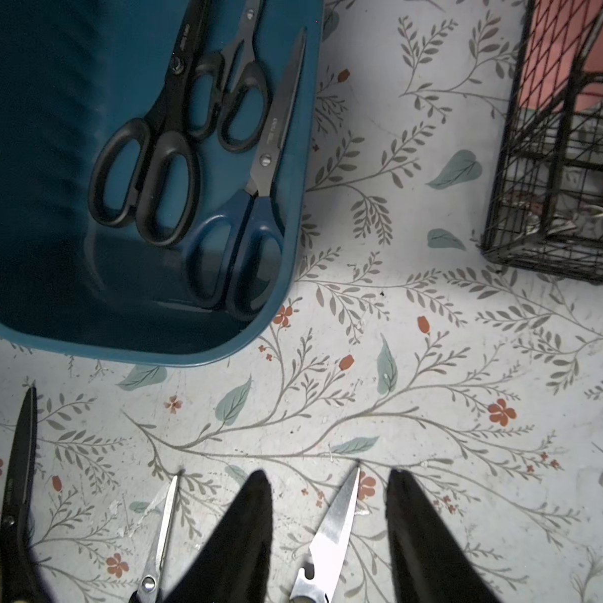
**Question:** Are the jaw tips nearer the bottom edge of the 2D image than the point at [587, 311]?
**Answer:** yes

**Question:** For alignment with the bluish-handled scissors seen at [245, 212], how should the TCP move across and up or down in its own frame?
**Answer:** left 5.5 centimeters, up 3.9 centimeters

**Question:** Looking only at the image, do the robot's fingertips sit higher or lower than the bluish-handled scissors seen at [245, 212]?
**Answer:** lower

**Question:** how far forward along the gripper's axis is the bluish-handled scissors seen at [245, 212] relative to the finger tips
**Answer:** 14.1 centimeters

